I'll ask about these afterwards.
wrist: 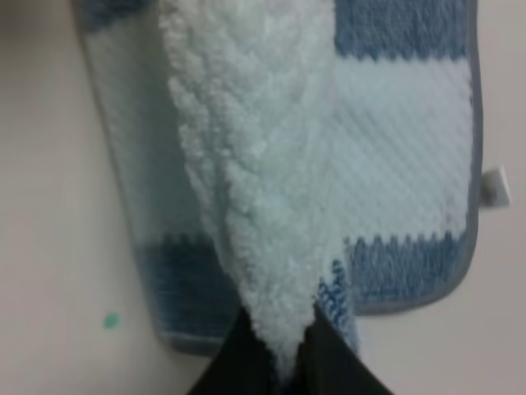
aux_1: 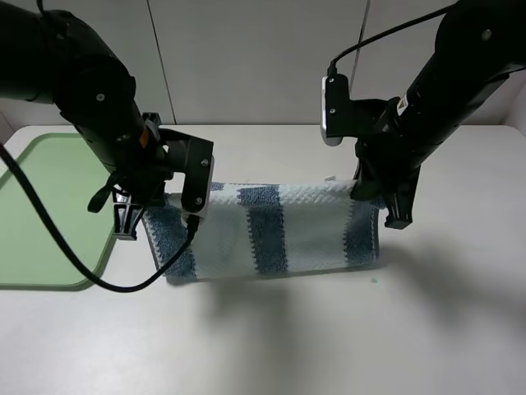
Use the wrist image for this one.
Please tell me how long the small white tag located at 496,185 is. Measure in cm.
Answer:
~1.9 cm
